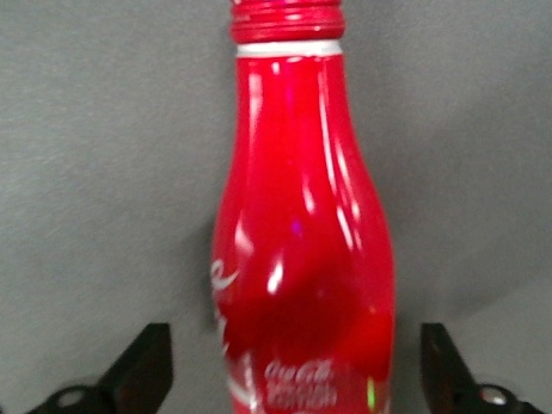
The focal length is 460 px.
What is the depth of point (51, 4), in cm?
12.9
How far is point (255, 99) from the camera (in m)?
0.117
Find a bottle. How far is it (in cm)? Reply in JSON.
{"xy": [302, 269], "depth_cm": 11.6}
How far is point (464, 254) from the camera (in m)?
0.160
